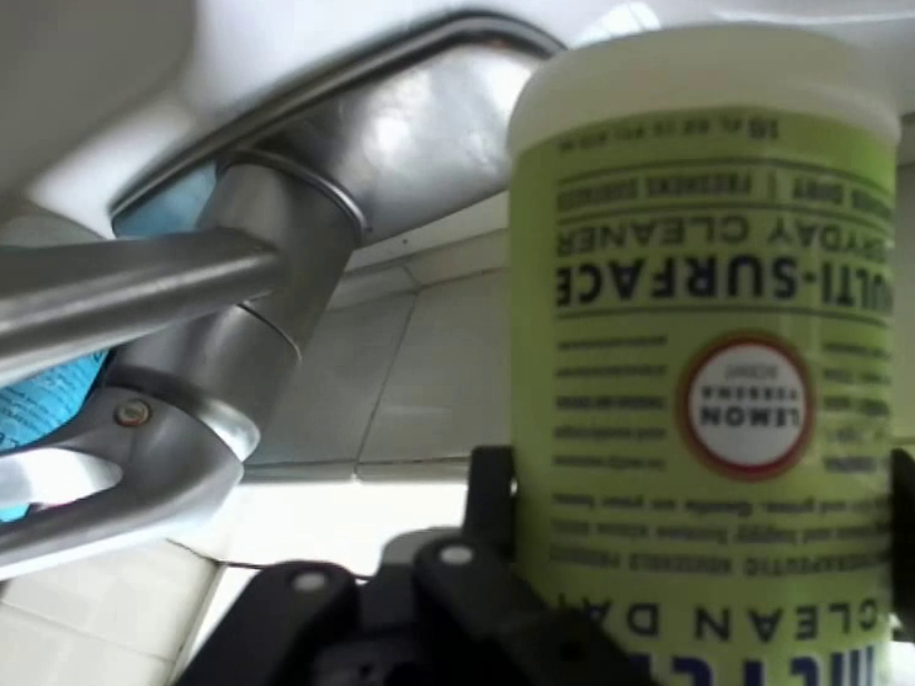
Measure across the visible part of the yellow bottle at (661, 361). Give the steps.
Actual span ~ 6.0 cm
Edge pixels: (510, 362), (892, 361)
Apparent span = sqrt((892 - 510)**2 + (362 - 361)**2) = 382 px
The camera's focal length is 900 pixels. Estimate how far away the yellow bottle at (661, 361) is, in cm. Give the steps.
Depth = focal length * actual span / apparent span = 900 * 6.0 / 382 = 14.1 cm
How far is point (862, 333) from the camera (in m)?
0.14
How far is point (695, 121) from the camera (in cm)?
12.9
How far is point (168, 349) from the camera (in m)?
0.27
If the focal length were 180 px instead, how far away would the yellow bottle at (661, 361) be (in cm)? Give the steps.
Depth = focal length * actual span / apparent span = 180 * 6.0 / 382 = 2.8 cm
